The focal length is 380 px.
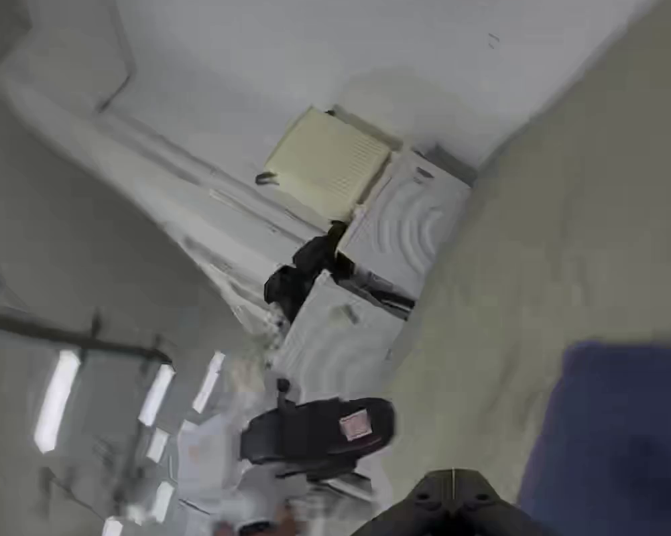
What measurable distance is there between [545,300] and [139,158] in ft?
10.362

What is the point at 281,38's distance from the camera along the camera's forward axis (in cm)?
154.5

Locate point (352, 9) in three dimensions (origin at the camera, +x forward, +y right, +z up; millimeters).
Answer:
(1223, -9, 948)

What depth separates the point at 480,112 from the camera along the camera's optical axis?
1.346m

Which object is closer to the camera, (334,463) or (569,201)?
(334,463)

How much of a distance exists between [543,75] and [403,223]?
740 mm

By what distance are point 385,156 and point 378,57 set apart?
0.461 m

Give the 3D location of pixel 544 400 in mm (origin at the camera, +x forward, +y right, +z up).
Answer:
(264, 167, -110)

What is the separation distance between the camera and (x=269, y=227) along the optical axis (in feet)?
7.993

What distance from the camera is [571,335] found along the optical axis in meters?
0.266

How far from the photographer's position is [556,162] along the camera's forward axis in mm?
524

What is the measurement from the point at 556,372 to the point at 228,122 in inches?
103.82

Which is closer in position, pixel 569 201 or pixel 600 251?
pixel 600 251

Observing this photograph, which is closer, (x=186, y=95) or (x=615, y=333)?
(x=615, y=333)

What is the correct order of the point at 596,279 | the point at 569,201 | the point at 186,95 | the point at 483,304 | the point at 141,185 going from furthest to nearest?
the point at 141,185 > the point at 186,95 > the point at 483,304 > the point at 569,201 > the point at 596,279

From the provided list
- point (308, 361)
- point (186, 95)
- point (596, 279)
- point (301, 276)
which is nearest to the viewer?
point (596, 279)

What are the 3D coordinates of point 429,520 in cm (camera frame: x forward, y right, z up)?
(7.1, 1.8, -5.7)

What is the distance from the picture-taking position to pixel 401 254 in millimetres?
1398

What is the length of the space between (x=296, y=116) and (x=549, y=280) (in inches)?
76.58

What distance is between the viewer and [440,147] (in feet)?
5.465

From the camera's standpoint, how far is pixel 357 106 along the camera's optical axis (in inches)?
67.74

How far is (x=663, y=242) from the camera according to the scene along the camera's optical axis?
19.0 cm

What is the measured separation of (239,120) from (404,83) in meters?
1.333
